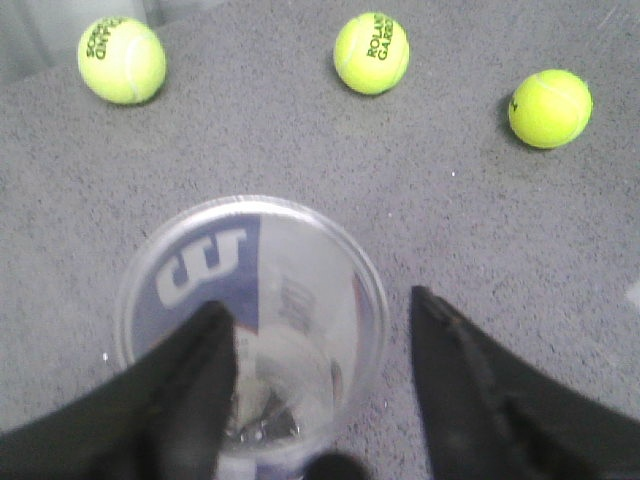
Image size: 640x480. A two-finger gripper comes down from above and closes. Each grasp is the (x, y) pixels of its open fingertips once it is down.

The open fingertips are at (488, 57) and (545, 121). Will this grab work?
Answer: No

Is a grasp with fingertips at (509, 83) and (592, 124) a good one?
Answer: Yes

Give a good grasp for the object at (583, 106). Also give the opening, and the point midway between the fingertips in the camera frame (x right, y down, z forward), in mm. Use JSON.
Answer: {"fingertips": [[518, 78], [579, 145]], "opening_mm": 80, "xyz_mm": [196, -92, 426]}

